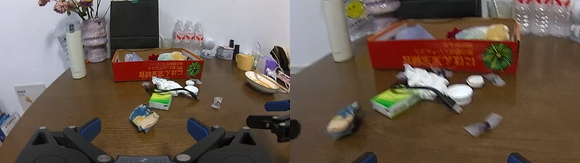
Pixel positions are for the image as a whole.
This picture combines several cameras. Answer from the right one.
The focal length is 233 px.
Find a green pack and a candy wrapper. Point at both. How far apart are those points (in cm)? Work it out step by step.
Green pack: pixel (395, 102), depth ≈ 34.6 cm
Candy wrapper: pixel (484, 124), depth ≈ 30.1 cm
Offset across the image ≈ 12.9 cm
Depth offset = 34.6 - 30.1 = 4.5 cm
Straight-line distance = √(offset across the image² + depth offset²) = √(12.9² + 4.5²) = 13.7 cm
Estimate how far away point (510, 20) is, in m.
0.586
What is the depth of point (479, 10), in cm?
66.7
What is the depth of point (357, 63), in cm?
58.2
